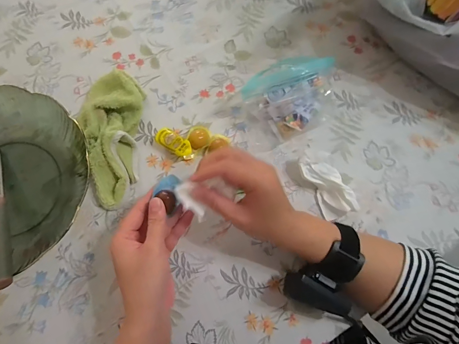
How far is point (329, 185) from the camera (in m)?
0.379
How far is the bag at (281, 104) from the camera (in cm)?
42.4
